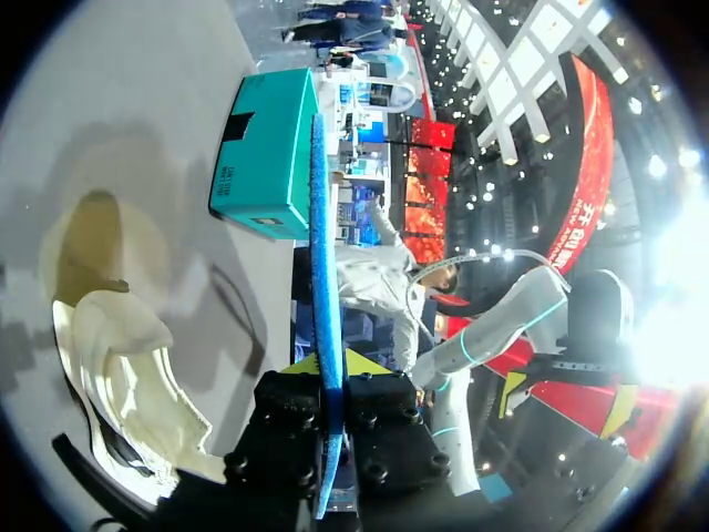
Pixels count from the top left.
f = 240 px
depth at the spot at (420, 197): 6.06 m
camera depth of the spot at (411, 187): 6.08 m
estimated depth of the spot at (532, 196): 3.23 m
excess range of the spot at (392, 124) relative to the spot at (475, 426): 1.89 m
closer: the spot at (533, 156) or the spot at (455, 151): The spot at (533, 156)
